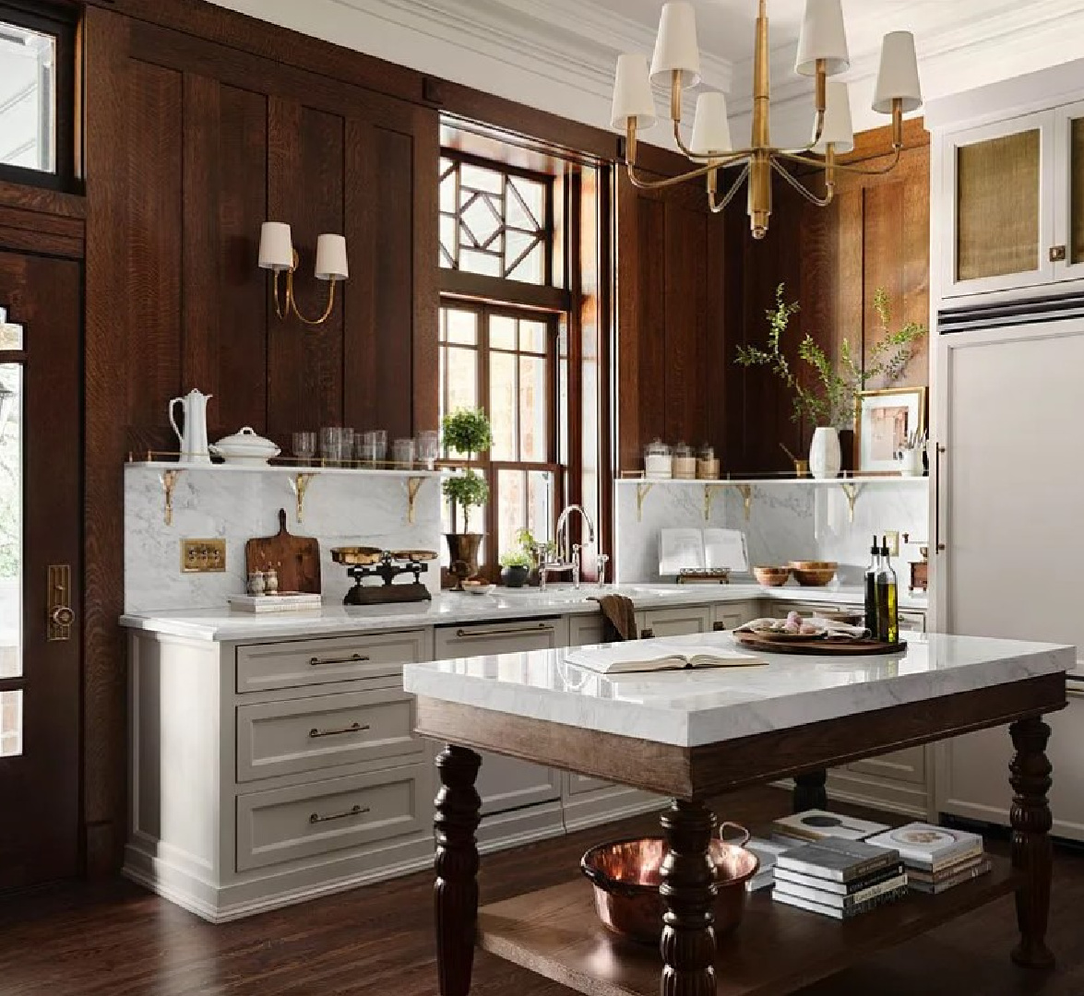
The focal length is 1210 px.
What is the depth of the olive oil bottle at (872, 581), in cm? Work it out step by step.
Edges: (874, 535), (870, 637)
Actual size ≈ 26.7 cm
Size in the image = √((874 - 870)² + (637 - 535)²) = 102 px
Depth = focal length · actual size / size in the image = 1210 · 26.7 / 102 = 316.7 cm
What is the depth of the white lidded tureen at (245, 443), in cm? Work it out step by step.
Edges: (209, 447), (280, 449)
Actual size ≈ 26.7 cm
Size in the image = √((280 - 209)² + (449 - 447)²) = 71 px
Depth = focal length · actual size / size in the image = 1210 · 26.7 / 71 = 455.0 cm
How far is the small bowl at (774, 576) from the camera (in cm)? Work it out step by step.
Edges: (753, 574), (790, 573)
Actual size ≈ 18.1 cm
Size in the image = √((790 - 753)² + (574 - 573)²) = 37 px
Depth = focal length · actual size / size in the image = 1210 · 18.1 / 37 = 591.9 cm
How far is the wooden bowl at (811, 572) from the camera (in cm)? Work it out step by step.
Edges: (790, 570), (836, 571)
Actual size ≈ 22.5 cm
Size in the image = √((836 - 790)² + (571 - 570)²) = 46 px
Depth = focal length · actual size / size in the image = 1210 · 22.5 / 46 = 591.8 cm
